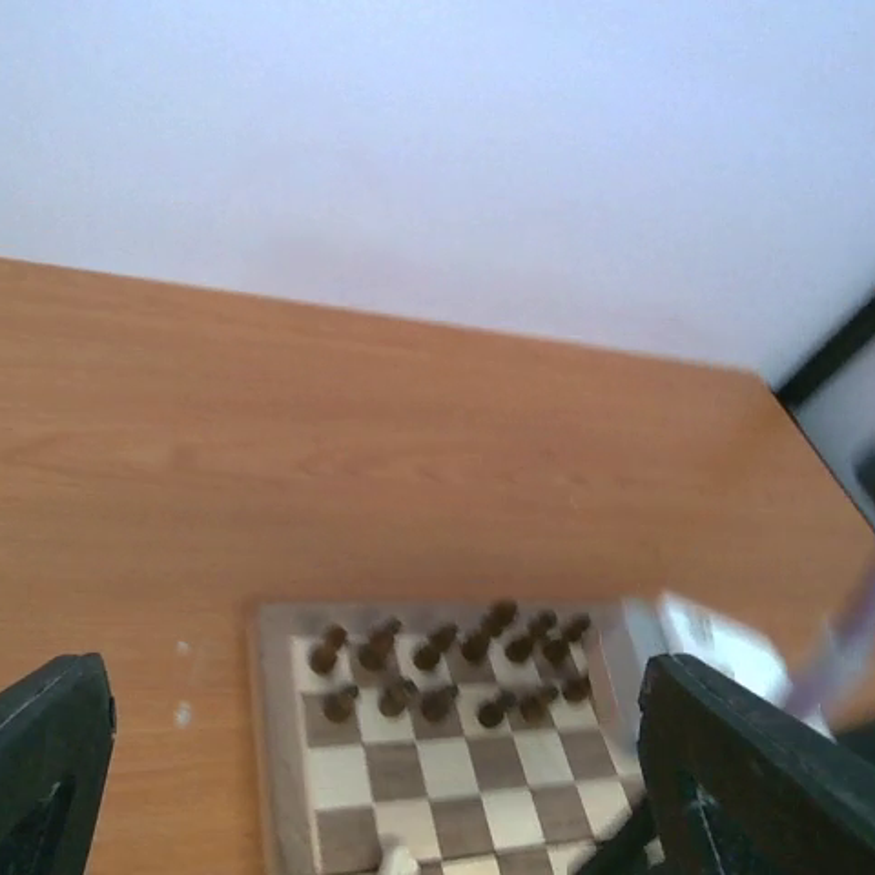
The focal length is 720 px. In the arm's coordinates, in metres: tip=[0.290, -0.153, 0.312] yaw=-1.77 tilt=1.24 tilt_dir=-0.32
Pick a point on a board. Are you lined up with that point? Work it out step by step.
Board: at (516, 797)
Spot straight below the gripper: below the image
Gap right in the image ≈ 0.176 m
Gap up in the image ≈ 0.094 m
Image right, in the arm's axes = (cos(yaw), sin(yaw)) = (cos(-1.77), sin(-1.77)) = (-0.198, -0.980)
Image up, in the arm's axes = (-sin(yaw), cos(yaw)) = (0.980, -0.198)
Move = gap right × image right + gap up × image up = 0.176 × (-0.198, -0.980) + 0.094 × (0.980, -0.198) = (0.057, -0.191) m
Target = tip + move = (0.290, -0.153) + (0.057, -0.191) = (0.347, -0.344) m
Length of the move = √(0.057² + (-0.191)²) = 0.199 m
Lined up (within 0.02 m)? 0.199 ≥ 0.02, so no
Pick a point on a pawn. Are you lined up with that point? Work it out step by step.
Pawn: at (338, 706)
Spot straight below the gripper: below the image
Gap right in the image ≈ 0.071 m
Gap up in the image ≈ 0.123 m
Image right, in the arm's axes = (cos(yaw), sin(yaw)) = (cos(-1.77), sin(-1.77)) = (-0.198, -0.980)
Image up, in the arm's axes = (-sin(yaw), cos(yaw)) = (0.980, -0.198)
Move = gap right × image right + gap up × image up = 0.071 × (-0.198, -0.980) + 0.123 × (0.980, -0.198) = (0.106, -0.094) m
Target = tip + move = (0.290, -0.153) + (0.106, -0.094) = (0.396, -0.247) m
Length of the move = √(0.106² + (-0.094)²) = 0.142 m
Lined up (within 0.02 m)? 0.142 ≥ 0.02, so no
